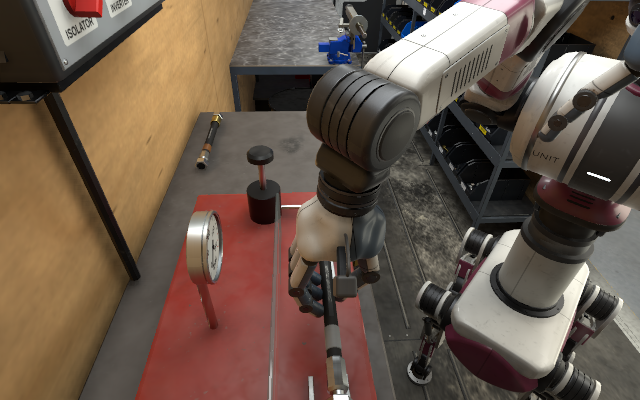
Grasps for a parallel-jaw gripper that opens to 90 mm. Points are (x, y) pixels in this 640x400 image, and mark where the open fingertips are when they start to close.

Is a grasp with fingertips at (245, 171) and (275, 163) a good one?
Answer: Yes

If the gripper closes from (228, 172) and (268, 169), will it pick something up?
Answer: No

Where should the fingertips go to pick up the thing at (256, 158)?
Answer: [[241, 169], [280, 166]]

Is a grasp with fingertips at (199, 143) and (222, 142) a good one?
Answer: Yes

